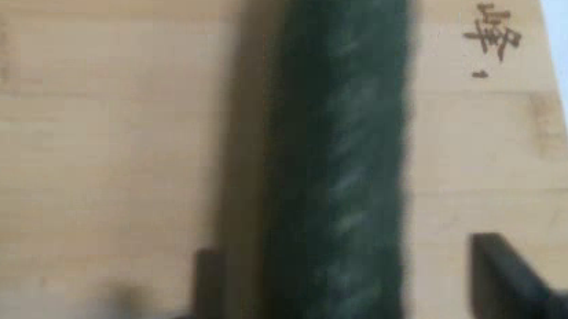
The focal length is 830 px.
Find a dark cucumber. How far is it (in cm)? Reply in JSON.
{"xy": [332, 315], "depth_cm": 19.1}
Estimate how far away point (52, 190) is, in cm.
23.1
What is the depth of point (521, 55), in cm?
27.5
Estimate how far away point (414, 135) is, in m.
0.259
